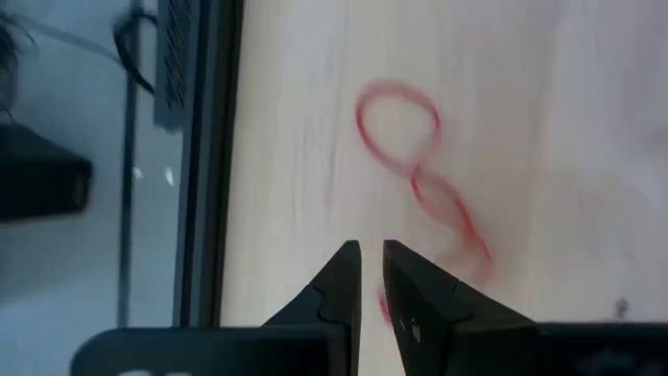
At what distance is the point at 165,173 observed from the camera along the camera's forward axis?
1.283 metres

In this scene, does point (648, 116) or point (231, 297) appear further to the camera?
point (231, 297)

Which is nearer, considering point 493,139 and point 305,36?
point 493,139

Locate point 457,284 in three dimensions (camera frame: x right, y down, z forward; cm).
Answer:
(2.6, 2.0, 7.2)

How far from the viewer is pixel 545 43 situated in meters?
0.139

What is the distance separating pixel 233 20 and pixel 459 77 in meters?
0.127

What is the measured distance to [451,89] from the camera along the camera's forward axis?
0.153 meters

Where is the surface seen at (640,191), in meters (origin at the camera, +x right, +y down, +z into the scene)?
(0.118, 0.000, 0.131)

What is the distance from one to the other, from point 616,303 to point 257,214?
0.171 meters

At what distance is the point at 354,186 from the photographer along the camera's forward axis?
6.74 inches

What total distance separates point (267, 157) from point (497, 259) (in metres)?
0.126

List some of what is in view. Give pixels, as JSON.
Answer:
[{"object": "red rubber band", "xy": [419, 179]}]

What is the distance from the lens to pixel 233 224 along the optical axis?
198 mm

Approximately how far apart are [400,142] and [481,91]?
4.2cm

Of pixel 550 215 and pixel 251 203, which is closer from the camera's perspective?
pixel 550 215

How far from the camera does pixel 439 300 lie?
0.066 metres

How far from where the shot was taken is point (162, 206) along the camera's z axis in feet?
4.244

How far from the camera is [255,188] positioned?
0.192 m
